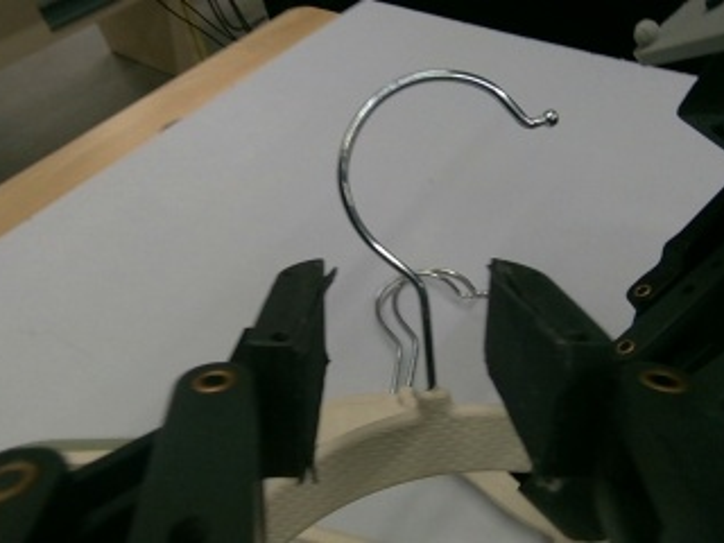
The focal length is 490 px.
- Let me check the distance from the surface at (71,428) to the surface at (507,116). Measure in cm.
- 35.1 cm
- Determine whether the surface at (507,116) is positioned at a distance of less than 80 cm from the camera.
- yes
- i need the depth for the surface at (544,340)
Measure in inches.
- 3.0 in
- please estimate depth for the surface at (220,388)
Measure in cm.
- 6.8 cm
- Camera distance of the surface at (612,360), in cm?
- 7.1 cm
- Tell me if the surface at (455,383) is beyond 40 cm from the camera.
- no
